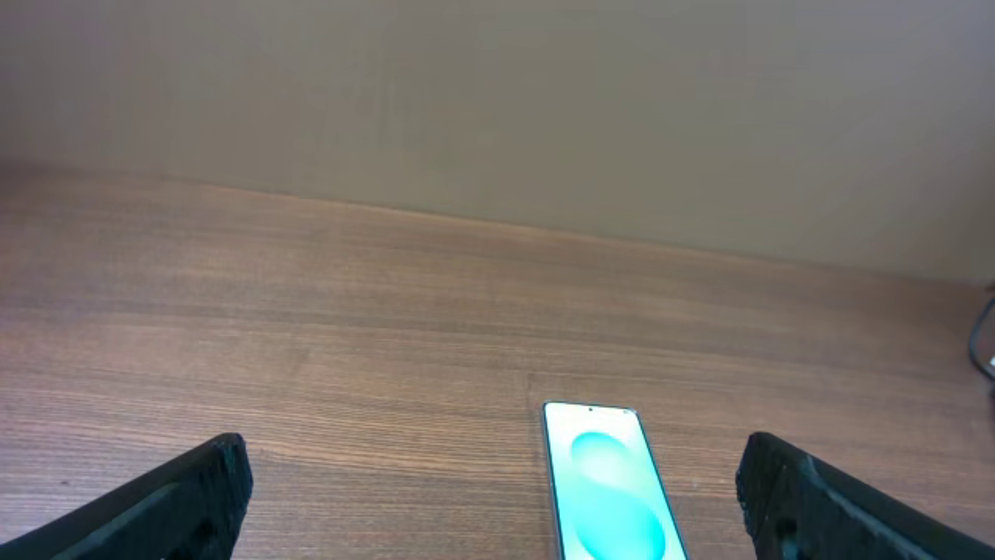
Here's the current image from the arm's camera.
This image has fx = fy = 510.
Input: How far does the camera sit from the phone? Tell me briefly.
Output: Roughly 28.2 cm.
Input: Horizontally speaking, is the phone right of the tool tip? (yes/no)
Output: yes
